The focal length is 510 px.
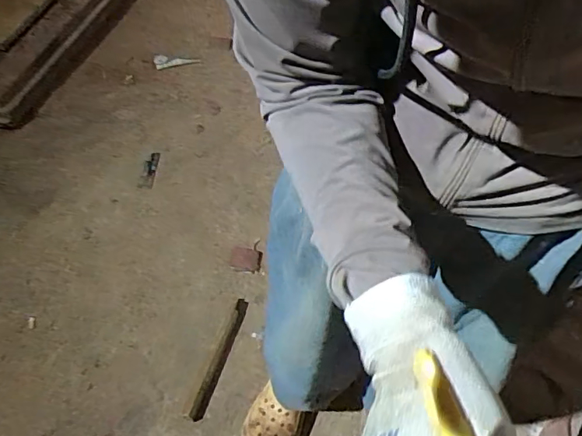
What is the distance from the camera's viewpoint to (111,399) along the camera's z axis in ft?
3.721

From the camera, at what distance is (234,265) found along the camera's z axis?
1366 mm

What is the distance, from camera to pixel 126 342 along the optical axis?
125.3cm

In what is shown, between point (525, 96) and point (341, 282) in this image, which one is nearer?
point (525, 96)

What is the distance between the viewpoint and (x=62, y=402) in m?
1.116

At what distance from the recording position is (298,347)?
693 millimetres

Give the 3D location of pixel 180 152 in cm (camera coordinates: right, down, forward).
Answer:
(-37.0, -21.8, 169.8)

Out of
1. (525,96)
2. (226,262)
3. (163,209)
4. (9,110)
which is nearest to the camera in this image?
(525,96)

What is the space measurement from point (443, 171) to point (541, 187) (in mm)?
74

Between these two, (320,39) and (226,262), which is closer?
(320,39)

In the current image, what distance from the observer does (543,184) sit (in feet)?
1.209

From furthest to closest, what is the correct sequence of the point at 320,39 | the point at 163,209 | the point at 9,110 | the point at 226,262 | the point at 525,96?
the point at 9,110, the point at 163,209, the point at 226,262, the point at 320,39, the point at 525,96

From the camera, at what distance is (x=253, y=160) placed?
167.0cm

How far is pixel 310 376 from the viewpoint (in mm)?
736

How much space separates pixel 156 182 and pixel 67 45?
3.067 feet

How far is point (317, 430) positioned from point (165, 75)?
1.496 metres

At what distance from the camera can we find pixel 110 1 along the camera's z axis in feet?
7.553

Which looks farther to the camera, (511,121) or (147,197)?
(147,197)

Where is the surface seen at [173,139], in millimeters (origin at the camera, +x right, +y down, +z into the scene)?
(-406, -270, 1741)

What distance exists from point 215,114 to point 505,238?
152.1 centimetres

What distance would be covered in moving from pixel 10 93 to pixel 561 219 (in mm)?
1917

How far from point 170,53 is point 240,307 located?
4.290 ft

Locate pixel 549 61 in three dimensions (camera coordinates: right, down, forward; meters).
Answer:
(0.092, -0.055, 0.179)
